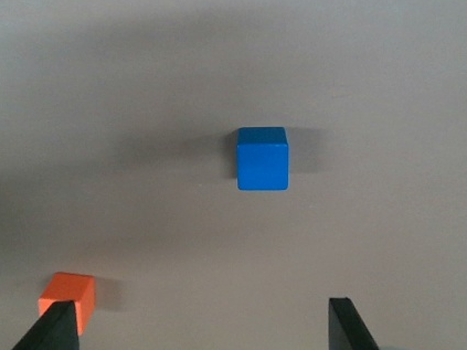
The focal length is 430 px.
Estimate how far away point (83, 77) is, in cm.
43.8
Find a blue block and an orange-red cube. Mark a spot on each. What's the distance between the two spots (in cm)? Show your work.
Blue block: pixel (262, 148), depth ≈ 40.9 cm
Orange-red cube: pixel (67, 286), depth ≈ 51.2 cm
Offset across the image ≈ 28.1 cm
Depth offset = 51.2 - 40.9 = 10.3 cm
Distance = sqrt(offset across the image^2 + depth offset^2) = sqrt(28.1^2 + 10.3^2) = 29.9 cm
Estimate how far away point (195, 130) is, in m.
0.454
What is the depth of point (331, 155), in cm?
45.6
